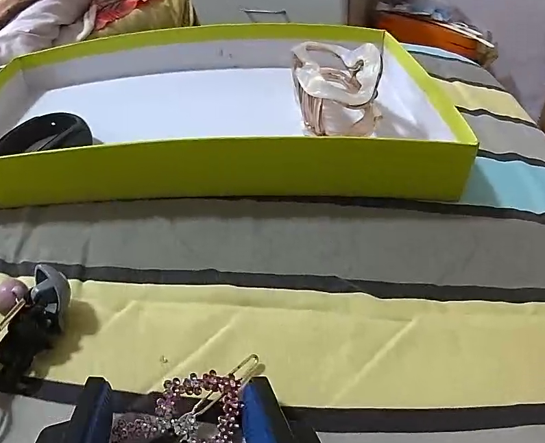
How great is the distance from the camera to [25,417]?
108mm

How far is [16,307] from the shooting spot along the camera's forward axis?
0.393ft

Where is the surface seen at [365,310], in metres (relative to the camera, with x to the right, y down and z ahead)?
(0.034, 0.030, 0.147)

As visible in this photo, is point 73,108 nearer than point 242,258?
No

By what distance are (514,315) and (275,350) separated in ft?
0.327

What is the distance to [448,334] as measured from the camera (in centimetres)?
14.0

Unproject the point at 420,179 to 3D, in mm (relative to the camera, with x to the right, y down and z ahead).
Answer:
(67, -20, 182)

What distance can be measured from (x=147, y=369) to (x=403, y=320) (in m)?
0.091

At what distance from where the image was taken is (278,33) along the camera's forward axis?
0.914 ft

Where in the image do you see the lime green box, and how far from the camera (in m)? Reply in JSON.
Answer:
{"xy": [197, 164], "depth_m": 0.172}

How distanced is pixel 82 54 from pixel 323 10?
74.1 centimetres

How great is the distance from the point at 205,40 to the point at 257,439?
0.853ft

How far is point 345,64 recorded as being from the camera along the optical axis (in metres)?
0.228

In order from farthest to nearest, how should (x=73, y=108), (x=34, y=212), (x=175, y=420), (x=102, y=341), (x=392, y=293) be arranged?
(x=73, y=108) → (x=34, y=212) → (x=392, y=293) → (x=102, y=341) → (x=175, y=420)

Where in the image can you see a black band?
[46, 133]

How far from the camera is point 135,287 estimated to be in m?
0.149

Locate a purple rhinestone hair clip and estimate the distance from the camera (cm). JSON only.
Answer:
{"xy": [177, 438], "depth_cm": 10.8}

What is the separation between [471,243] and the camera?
0.175m

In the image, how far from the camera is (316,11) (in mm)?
876

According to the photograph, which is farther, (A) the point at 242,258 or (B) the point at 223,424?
(A) the point at 242,258
